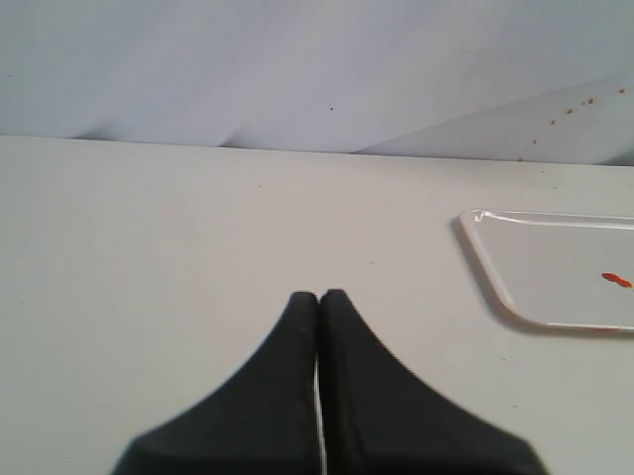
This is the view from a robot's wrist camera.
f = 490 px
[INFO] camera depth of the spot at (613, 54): 64.3cm
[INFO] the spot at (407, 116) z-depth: 68.3cm
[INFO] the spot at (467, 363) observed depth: 36.3cm
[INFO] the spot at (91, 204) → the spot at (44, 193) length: 6.6cm
